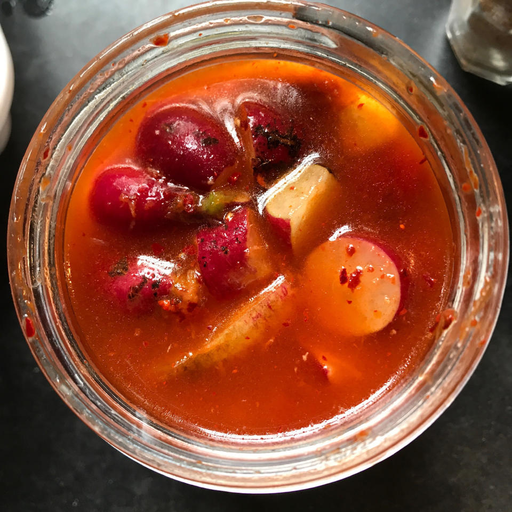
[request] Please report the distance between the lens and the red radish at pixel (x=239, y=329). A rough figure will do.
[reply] 17 cm
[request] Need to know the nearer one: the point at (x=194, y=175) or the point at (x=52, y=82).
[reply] the point at (x=194, y=175)
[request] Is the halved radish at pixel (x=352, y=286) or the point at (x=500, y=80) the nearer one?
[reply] the halved radish at pixel (x=352, y=286)
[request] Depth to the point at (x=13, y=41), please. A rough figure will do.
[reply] 21 cm
